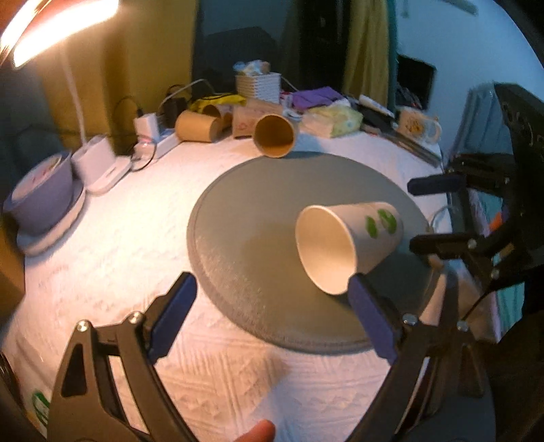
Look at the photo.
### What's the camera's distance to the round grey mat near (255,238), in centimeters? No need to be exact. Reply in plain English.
Relative to the camera, the round grey mat near (255,238) sits at a depth of 21cm.

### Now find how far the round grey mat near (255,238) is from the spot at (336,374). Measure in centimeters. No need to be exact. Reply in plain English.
Between the spot at (336,374) and the round grey mat near (255,238), the distance is 15cm.

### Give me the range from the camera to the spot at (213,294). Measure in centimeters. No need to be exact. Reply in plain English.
The distance from the camera to the spot at (213,294) is 17cm.

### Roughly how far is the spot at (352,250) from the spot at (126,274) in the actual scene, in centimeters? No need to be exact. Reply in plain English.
Measured point to point, the spot at (352,250) and the spot at (126,274) are 21cm apart.

